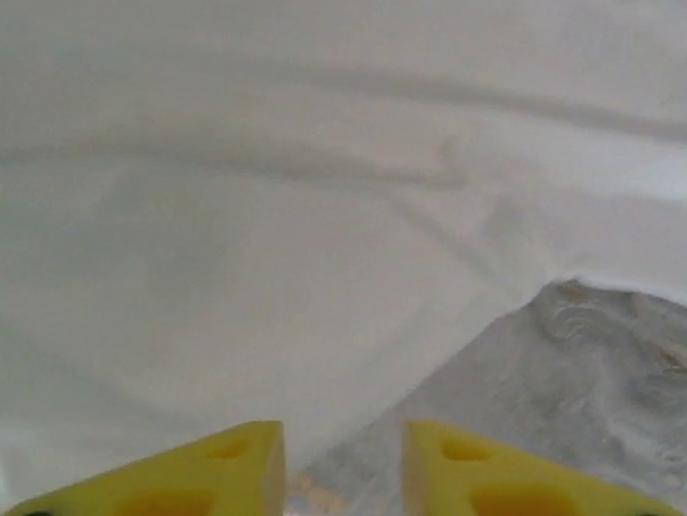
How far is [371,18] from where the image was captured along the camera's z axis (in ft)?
0.58

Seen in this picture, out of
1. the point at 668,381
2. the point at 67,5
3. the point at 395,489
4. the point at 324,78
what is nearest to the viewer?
the point at 67,5

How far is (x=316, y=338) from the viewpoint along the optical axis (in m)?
0.19

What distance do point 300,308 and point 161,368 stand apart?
42 millimetres

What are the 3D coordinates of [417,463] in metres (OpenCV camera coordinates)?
(0.010, 0.027, 0.085)

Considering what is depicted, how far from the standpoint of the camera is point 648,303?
226mm

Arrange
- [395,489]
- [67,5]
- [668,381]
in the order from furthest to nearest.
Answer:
[668,381]
[395,489]
[67,5]

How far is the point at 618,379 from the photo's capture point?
0.739ft

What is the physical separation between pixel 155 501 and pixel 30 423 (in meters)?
0.11

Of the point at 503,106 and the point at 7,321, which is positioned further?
the point at 503,106

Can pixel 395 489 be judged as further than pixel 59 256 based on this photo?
Yes

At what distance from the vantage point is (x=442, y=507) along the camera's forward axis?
6.8 cm

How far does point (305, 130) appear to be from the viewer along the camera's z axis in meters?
0.18

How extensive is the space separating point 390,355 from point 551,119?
9.3 cm

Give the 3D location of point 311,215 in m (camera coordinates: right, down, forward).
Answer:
(-0.009, -0.013, 0.180)

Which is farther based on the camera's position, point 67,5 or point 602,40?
point 602,40

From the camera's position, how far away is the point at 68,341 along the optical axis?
163 mm

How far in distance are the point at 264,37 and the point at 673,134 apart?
0.15 m

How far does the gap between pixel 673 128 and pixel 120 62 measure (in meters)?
0.18

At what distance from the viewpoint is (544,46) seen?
19.8 cm

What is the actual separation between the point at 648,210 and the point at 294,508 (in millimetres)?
156

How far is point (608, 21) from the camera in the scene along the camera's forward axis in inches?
8.03

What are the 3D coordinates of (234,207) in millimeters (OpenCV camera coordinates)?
(-31, -14, 173)
